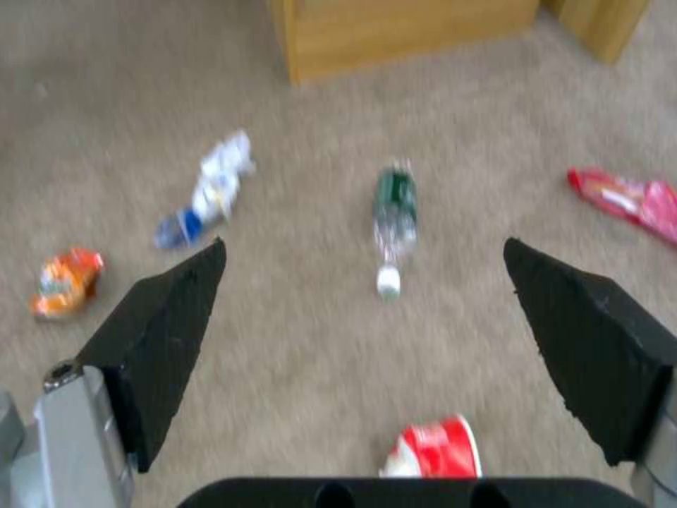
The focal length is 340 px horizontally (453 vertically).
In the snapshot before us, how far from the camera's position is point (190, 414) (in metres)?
0.399

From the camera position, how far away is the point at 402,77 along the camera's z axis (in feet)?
2.234

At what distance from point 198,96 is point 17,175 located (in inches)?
12.00

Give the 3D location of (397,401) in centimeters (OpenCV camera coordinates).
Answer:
(6.7, 13.1, 40.7)

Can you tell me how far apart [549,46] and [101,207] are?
2.951ft

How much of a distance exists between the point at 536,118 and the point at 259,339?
57.4 cm

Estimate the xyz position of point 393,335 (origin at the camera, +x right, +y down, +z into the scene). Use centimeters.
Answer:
(6.9, 7.8, 44.3)

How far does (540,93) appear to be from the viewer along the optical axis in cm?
66.4

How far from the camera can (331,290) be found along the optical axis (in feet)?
1.546

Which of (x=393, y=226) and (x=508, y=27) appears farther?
(x=508, y=27)

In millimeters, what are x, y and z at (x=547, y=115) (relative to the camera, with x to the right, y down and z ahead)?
(388, -196, 637)

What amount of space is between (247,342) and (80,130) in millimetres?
460

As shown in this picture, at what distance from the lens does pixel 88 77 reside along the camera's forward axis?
2.202 feet

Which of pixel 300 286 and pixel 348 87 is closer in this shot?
pixel 300 286

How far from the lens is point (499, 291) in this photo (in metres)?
0.473

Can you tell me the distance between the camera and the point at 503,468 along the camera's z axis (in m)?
0.377

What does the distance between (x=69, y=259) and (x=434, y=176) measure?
536 millimetres

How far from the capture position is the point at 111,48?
2.347ft

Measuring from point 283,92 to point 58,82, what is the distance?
1.464 ft

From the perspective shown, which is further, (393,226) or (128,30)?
(128,30)

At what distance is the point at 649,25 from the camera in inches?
30.68
